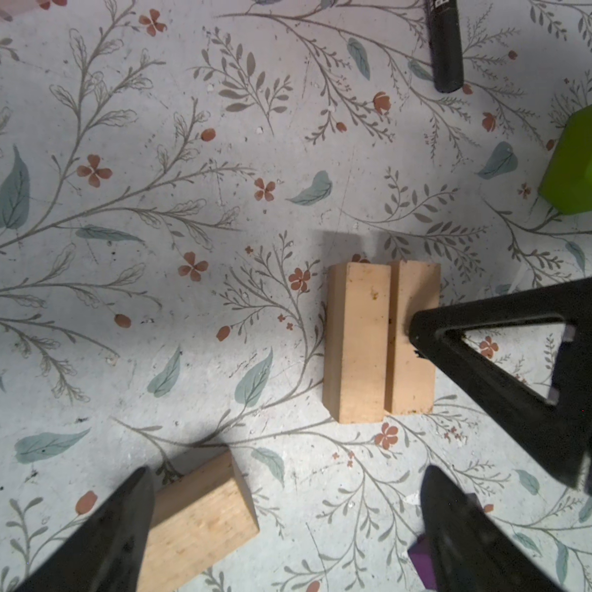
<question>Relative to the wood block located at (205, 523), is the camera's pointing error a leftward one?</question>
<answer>no</answer>
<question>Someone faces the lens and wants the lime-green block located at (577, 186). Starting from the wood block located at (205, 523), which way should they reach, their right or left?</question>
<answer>left</answer>
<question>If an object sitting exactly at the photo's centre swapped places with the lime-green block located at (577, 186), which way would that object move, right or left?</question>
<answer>right</answer>
